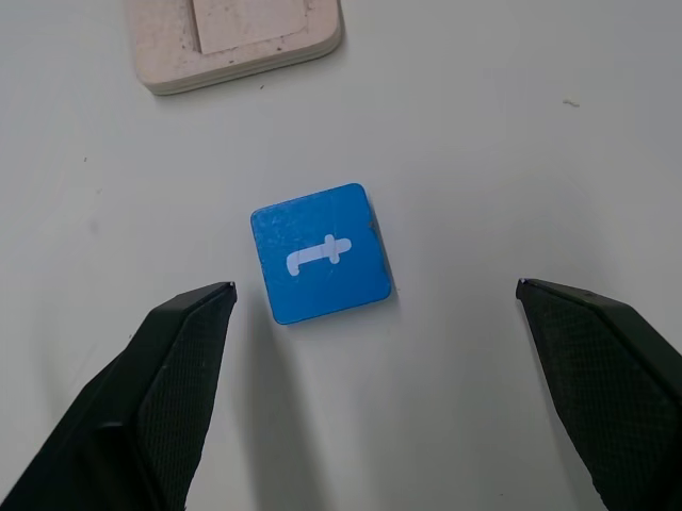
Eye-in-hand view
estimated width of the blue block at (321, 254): 3 cm
